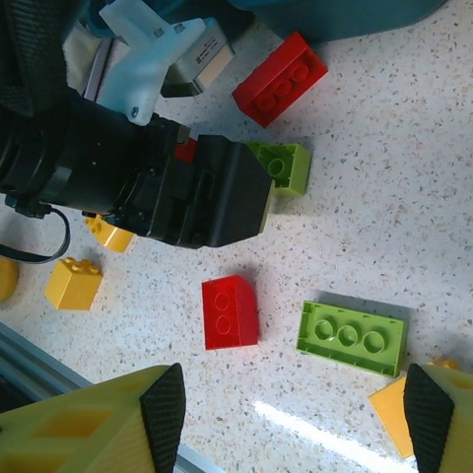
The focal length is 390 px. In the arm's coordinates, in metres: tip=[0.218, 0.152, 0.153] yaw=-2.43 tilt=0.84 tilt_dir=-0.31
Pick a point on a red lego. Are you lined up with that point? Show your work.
Red lego: pixel (292, 68)
Going straight down, the gripper lands at: (425, 352)
Offset right in the picture ~ -0.065 m
Offset up in the picture ~ 0.188 m
Picture right, in the arm's axes = (cos(yaw), sin(yaw)) = (cos(-2.43), sin(-2.43)) = (-0.757, -0.653)
Picture up, in the arm's axes = (-sin(yaw), cos(yaw)) = (0.653, -0.757)
Move = offset right * picture right + offset up * picture up = -0.065 * (-0.757, -0.653) + 0.188 * (0.653, -0.757) = (0.172, -0.100) m
Goal = tip + move = (0.218, 0.152) + (0.172, -0.100) = (0.390, 0.052) m
Length of the move = sqrt(0.172**2 + (-0.100)**2) = 0.199 m
Lined up (within 0.02 m)? 0.199 >= 0.02, so no
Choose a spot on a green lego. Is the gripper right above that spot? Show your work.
Green lego: pixel (362, 340)
Going straight down, the gripper lands at: (425, 352)
Offset right in the picture ~ -0.032 m
Offset up in the picture ~ 0.006 m
Picture right, in the arm's axes = (cos(yaw), sin(yaw)) = (cos(-2.43), sin(-2.43)) = (-0.757, -0.653)
Picture up, in the arm's axes = (-sin(yaw), cos(yaw)) = (0.653, -0.757)
Move = offset right * picture right + offset up * picture up = -0.032 * (-0.757, -0.653) + 0.006 * (0.653, -0.757) = (0.028, 0.016) m
Goal = tip + move = (0.218, 0.152) + (0.028, 0.016) = (0.246, 0.168) m
Length of the move = sqrt(0.028**2 + 0.016**2) = 0.032 m
Lined up (within 0.02 m)? 0.032 >= 0.02, so no
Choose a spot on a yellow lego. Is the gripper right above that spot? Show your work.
Yellow lego: pixel (73, 285)
Going straight down, the gripper lands at: (425, 352)
Offset right in the picture ~ -0.305 m
Offset up in the picture ~ 0.055 m
Picture right, in the arm's axes = (cos(yaw), sin(yaw)) = (cos(-2.43), sin(-2.43)) = (-0.757, -0.653)
Picture up, in the arm's axes = (-sin(yaw), cos(yaw)) = (0.653, -0.757)
Move = offset right * picture right + offset up * picture up = -0.305 * (-0.757, -0.653) + 0.055 * (0.653, -0.757) = (0.267, 0.158) m
Goal = tip + move = (0.218, 0.152) + (0.267, 0.158) = (0.485, 0.310) m
Length of the move = sqrt(0.267**2 + 0.158**2) = 0.310 m
Lined up (within 0.02 m)? 0.310 >= 0.02, so no
